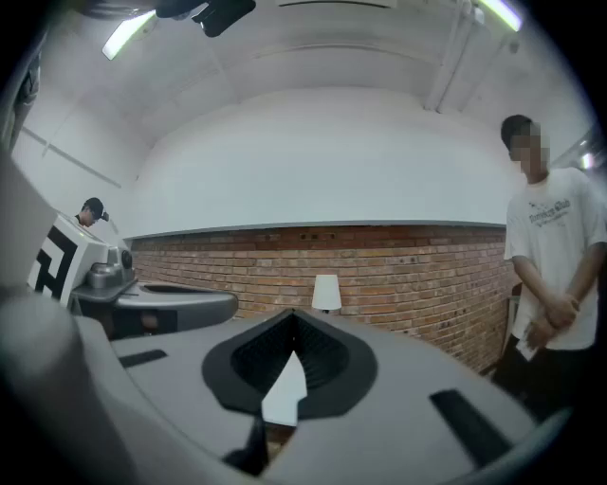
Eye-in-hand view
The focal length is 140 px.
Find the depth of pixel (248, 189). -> 34.3 inches
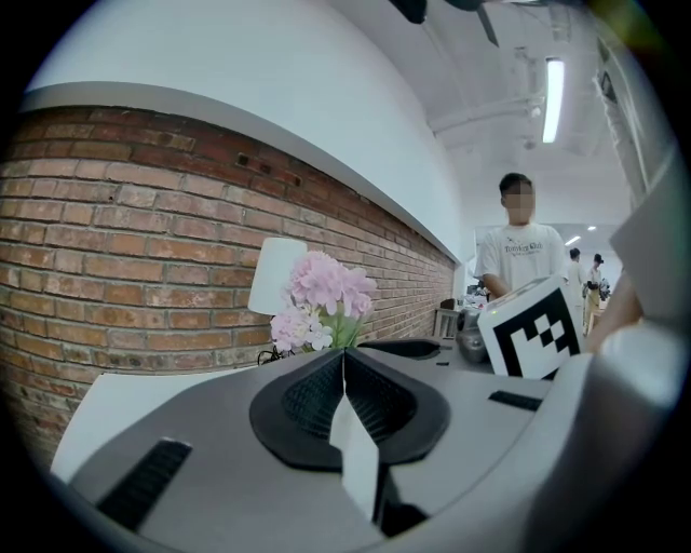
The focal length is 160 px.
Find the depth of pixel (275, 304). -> 13.0 inches
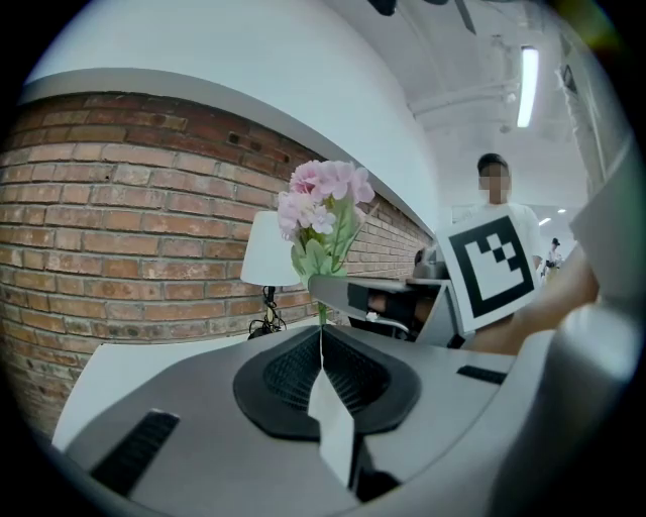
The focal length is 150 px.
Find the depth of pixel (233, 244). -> 16.2 inches
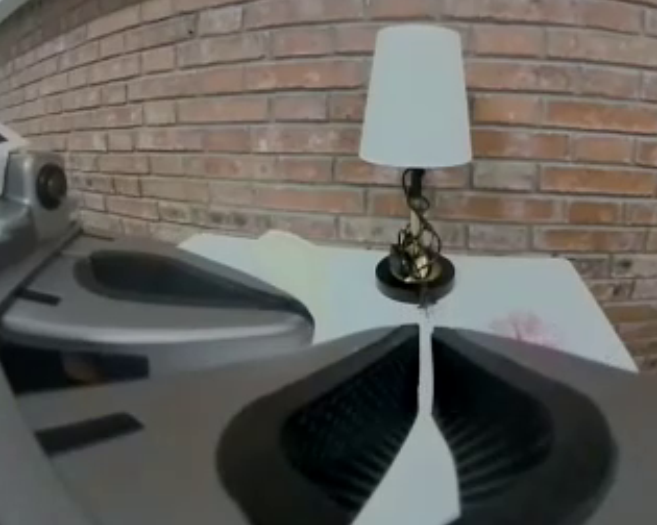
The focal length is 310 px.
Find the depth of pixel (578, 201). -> 16.7 inches
